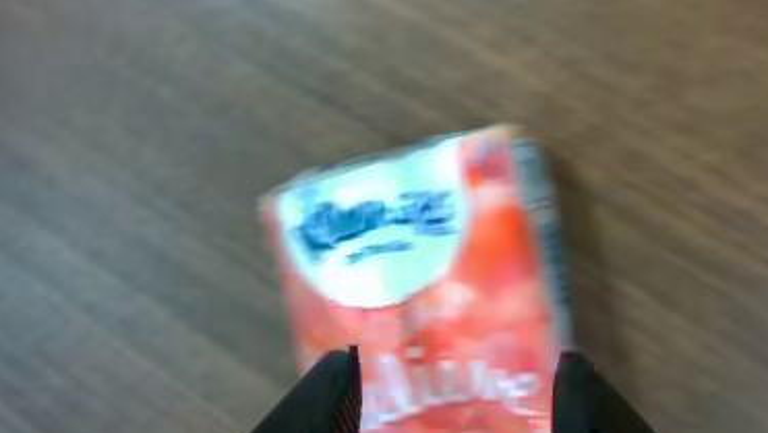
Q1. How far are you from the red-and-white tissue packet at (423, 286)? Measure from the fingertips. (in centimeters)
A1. The red-and-white tissue packet at (423, 286) is located 2.5cm from the end effector's fingertips.

